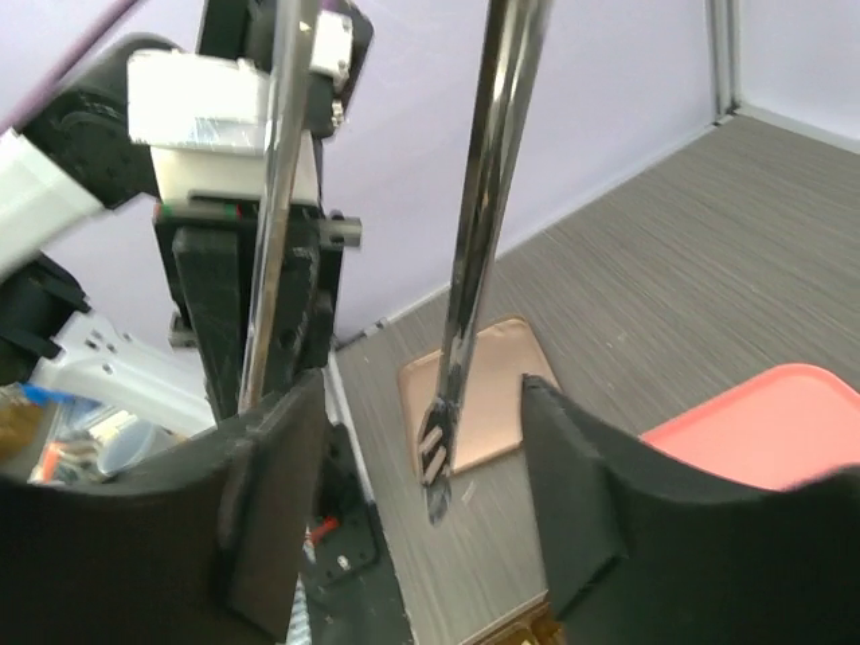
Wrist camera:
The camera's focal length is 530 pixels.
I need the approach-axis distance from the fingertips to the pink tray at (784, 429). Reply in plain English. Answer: Along the gripper's pointing direction, the pink tray at (784, 429) lies ahead of the fingertips by 0.139 m.
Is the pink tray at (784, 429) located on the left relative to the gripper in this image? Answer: no
